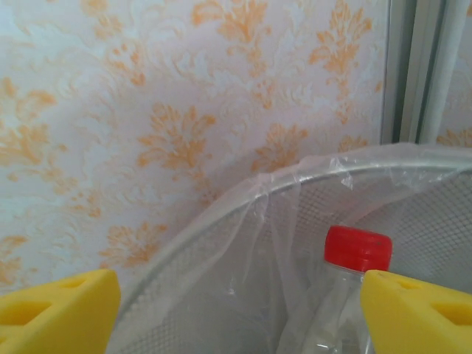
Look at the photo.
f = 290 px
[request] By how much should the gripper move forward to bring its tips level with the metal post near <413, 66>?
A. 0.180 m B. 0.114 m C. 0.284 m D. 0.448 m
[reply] A. 0.180 m
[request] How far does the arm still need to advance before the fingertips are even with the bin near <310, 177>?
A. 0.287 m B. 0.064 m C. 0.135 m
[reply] B. 0.064 m
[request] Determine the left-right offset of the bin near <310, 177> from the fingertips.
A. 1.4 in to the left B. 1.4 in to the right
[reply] B. 1.4 in to the right
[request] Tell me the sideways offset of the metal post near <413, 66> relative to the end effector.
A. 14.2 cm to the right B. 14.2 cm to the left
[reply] A. 14.2 cm to the right
